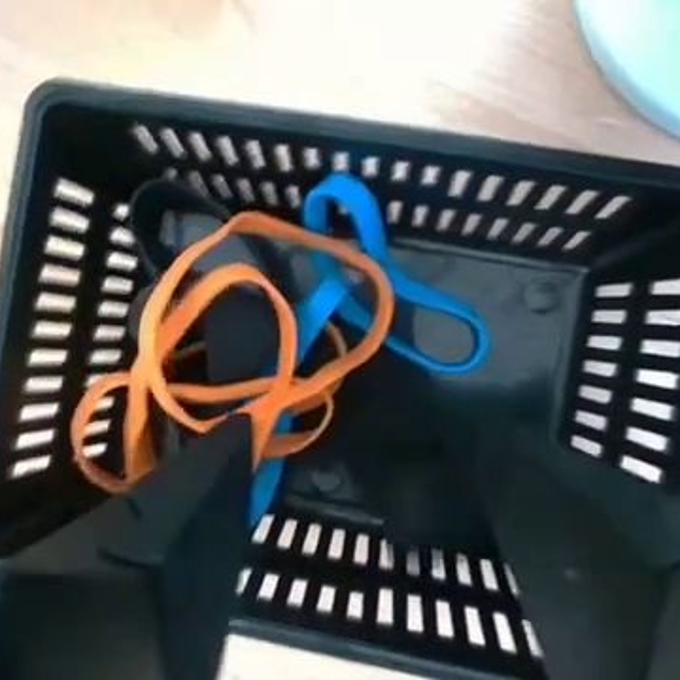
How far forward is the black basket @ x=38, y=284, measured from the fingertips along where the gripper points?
Around 4.5 cm.
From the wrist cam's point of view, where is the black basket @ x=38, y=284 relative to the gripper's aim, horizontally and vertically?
Left 7.7 cm, then up 1.6 cm.
